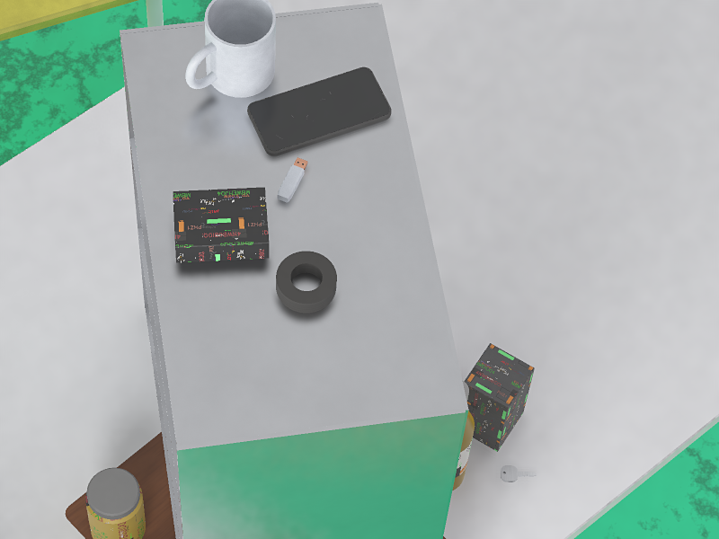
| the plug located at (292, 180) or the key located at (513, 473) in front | the plug |
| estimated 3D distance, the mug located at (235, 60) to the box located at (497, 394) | 65 cm |
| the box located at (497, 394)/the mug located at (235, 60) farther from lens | the box |
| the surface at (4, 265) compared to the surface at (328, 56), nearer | the surface at (328, 56) |
